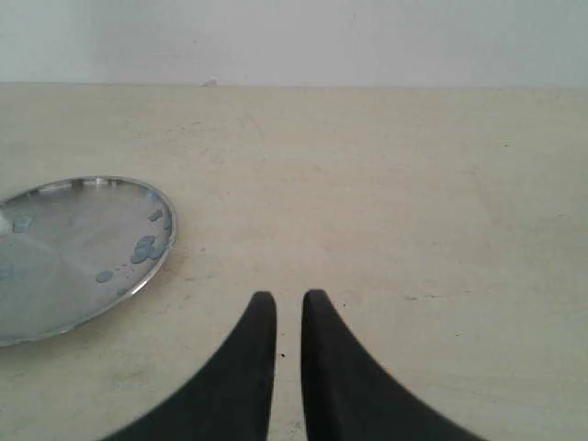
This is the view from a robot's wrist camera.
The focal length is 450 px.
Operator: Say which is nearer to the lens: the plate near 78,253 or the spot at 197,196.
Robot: The plate near 78,253 is in front.
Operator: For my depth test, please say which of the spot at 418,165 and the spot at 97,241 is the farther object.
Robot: It would be the spot at 418,165.
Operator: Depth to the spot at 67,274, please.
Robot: That's 37.4 centimeters.
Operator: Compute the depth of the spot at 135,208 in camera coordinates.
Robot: The depth is 43.4 centimeters.
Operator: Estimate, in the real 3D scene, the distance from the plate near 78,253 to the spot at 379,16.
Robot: It comes to 45.7 centimeters.
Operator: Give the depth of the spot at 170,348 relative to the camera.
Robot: 31.2 centimeters.
